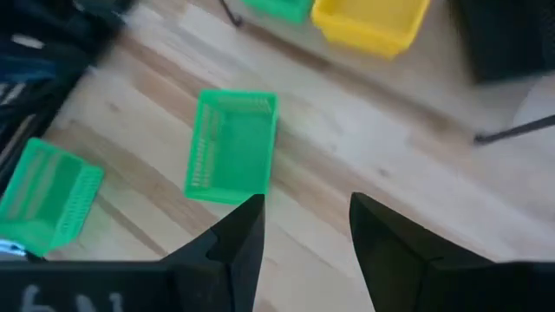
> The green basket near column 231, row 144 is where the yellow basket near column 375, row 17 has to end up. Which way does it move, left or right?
left
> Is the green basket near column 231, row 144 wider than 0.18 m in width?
no
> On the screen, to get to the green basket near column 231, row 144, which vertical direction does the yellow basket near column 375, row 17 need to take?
down
